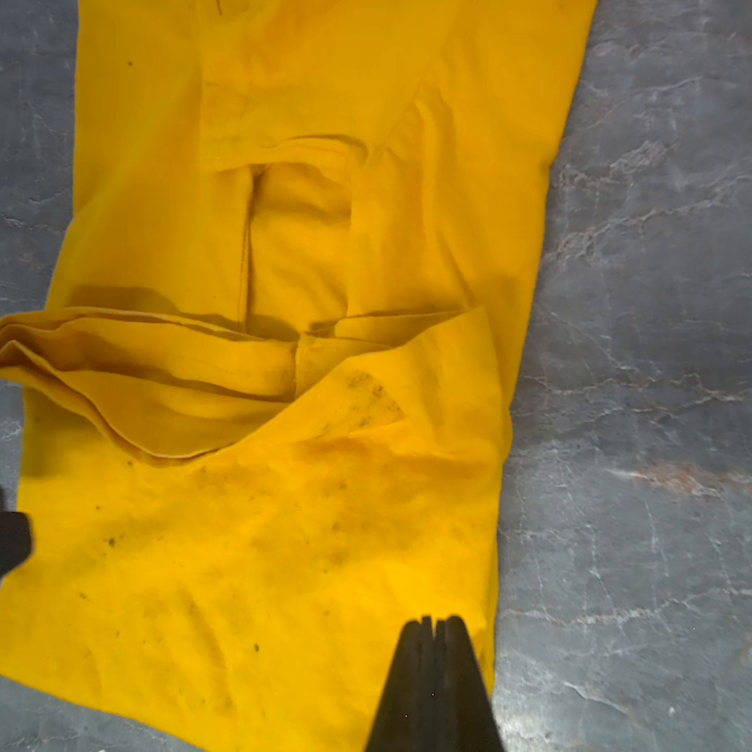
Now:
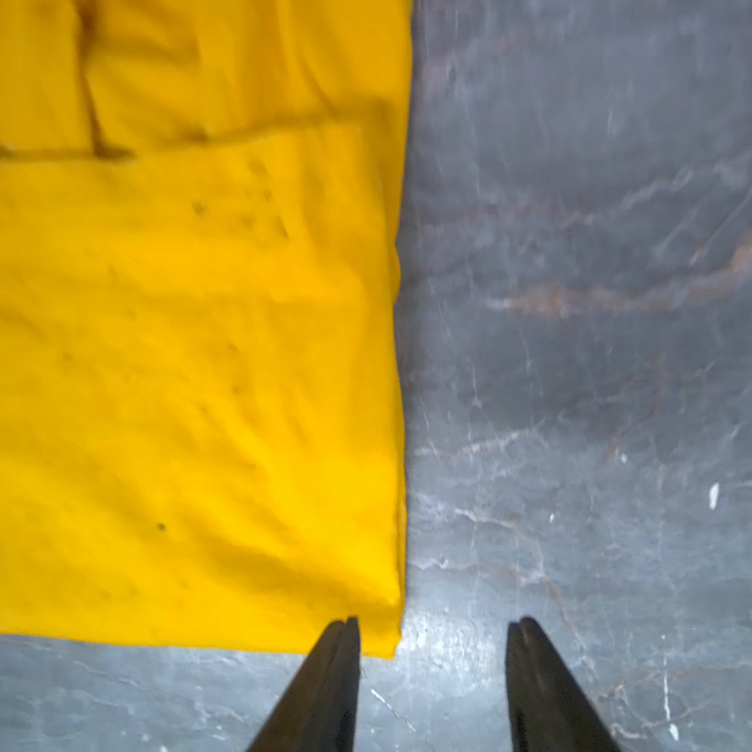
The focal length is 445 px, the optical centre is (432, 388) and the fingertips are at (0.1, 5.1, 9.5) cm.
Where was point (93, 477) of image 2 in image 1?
[205, 584]
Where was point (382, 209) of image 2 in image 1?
[497, 383]
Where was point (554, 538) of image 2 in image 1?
[673, 734]
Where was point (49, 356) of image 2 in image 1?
[190, 470]
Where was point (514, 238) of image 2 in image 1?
[646, 409]
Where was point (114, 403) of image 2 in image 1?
[237, 519]
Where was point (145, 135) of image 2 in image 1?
[294, 284]
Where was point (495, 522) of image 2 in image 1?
[607, 703]
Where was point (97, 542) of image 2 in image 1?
[201, 646]
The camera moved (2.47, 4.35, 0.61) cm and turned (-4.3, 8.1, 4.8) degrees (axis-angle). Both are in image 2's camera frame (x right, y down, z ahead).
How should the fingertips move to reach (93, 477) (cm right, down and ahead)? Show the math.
Match in image 1: (205, 584)
Lens distortion: small
With the camera's turn undone = (205, 584) rotated by (4.3, -8.1, -4.8) degrees = (146, 581)
Shift in y = 581 - 477 = 104 px
Pixels from centre = 581 - 388 = 193 px
Depth = (focal length * move down - pixels from centre * move ahead) / shift = (445 * 4.35 - 193 * 0.61) / 104 = (1935.75 - 117.73) / 104 = 1818.02 / 104 = 17.5 cm
Right of the camera: about -13.3 cm
Down from the camera: about 3.3 cm
Offset = (right, down, depth) - fingertips = (-13.3, 3.3, 17.5) - (0.1, 5.1, 9.5) = (-13.4, -1.8, 8.0) cm
If I closed now, would that point be between the fingertips? no
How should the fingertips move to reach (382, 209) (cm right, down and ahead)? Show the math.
Match in image 1: (497, 383)
Lens distortion: small, but non-square pixels can throw off triangulation
Estimated depth: about 16.5 cm
Right of the camera: about -1.8 cm
Down from the camera: about -6.2 cm
Offset = (right, down, depth) - fingertips = (-1.8, -6.2, 16.5) - (0.1, 5.1, 9.5) = (-1.9, -11.3, 7.0) cm
If I closed now, would that point be between the fingertips? no
